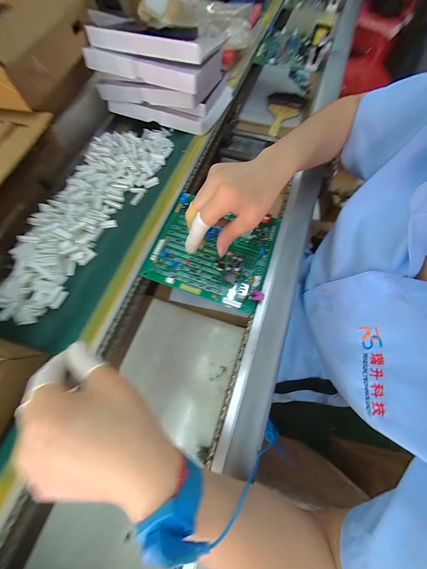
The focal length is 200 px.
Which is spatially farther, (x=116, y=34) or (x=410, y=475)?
(x=116, y=34)

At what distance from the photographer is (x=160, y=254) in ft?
1.06

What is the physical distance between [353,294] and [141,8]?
85.1 centimetres

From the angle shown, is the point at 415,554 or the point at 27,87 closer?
the point at 415,554

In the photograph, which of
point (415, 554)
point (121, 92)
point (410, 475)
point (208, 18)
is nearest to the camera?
point (415, 554)

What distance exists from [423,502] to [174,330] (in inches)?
13.26

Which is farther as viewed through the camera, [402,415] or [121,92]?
[121,92]

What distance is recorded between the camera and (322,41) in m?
0.51

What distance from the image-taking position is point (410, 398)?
0.515 feet

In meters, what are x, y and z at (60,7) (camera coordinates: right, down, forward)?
(-0.253, -0.459, 0.326)

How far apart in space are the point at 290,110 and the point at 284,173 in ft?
1.79

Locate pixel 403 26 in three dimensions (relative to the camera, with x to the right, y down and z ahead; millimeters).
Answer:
(1186, -1613, 1230)

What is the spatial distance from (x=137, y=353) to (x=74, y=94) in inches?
20.52

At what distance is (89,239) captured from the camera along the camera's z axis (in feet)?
1.06

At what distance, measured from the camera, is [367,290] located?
208mm

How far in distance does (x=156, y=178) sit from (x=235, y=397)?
1.239 feet

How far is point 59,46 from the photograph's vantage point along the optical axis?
0.33 metres

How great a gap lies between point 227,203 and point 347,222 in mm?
162

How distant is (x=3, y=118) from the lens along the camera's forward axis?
0.924 ft

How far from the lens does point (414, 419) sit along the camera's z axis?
147 millimetres

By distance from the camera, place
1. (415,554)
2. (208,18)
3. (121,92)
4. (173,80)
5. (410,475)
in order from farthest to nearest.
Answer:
1. (208,18)
2. (121,92)
3. (173,80)
4. (410,475)
5. (415,554)

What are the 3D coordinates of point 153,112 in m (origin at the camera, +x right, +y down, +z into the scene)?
(-0.121, -0.343, 0.394)

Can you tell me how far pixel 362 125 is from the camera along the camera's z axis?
260mm
